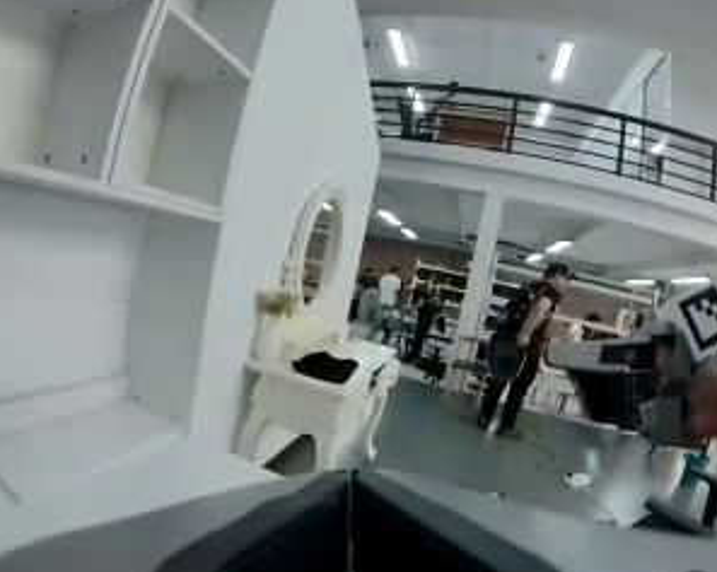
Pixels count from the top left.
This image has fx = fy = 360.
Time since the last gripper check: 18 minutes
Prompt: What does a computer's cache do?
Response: A cache keeps frequently used data close at hand so the computer can get to it faster.

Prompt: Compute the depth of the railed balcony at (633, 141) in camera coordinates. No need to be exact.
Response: 3.8 meters

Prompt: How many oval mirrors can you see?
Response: I can see one oval mirror.

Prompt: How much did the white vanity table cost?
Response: Can't tell from a photo.

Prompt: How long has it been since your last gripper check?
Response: It has been 18 minutes since the last gripper check.

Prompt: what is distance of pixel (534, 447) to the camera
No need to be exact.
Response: 2.9 meters

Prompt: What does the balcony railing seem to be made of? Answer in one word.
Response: Metal

